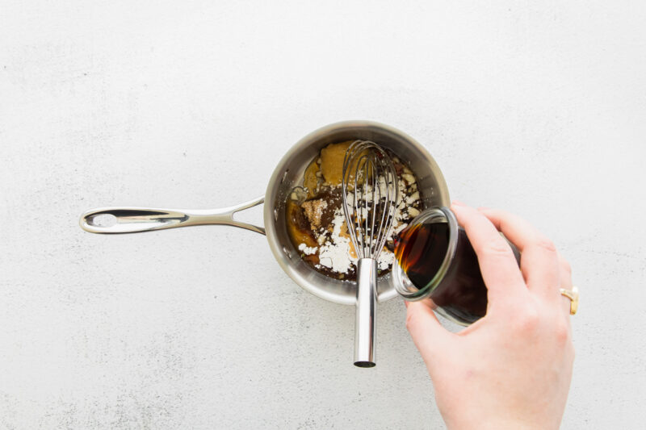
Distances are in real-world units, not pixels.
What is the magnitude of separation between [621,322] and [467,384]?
419mm

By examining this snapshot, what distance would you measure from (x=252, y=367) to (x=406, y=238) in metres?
0.31

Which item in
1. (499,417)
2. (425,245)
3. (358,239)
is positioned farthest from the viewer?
(358,239)

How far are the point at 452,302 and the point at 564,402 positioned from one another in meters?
0.12

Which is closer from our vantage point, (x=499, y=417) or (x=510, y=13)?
(x=499, y=417)

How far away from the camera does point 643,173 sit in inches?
26.0

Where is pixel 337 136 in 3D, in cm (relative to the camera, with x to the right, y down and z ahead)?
(2, -10, 56)

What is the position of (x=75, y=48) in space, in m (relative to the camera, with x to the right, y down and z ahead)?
(-0.37, -0.25, 0.67)

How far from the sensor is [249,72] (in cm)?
65

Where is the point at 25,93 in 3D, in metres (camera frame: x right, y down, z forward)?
(-0.45, -0.18, 0.67)

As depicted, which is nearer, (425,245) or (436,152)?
(425,245)

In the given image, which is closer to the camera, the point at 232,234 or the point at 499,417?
the point at 499,417

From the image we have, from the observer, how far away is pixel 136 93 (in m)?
0.66

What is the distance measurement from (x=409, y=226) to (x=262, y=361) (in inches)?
12.0

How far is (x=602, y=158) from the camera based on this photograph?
2.17 feet

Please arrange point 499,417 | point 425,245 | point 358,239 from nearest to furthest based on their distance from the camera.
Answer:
point 499,417 < point 425,245 < point 358,239

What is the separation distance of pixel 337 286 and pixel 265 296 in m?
0.13

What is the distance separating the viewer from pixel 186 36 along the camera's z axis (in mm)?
661

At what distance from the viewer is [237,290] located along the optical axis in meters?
0.64

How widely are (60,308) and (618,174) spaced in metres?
0.85

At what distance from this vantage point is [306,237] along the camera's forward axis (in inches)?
23.3

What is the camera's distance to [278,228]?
56 cm

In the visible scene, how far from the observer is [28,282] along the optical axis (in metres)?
0.66
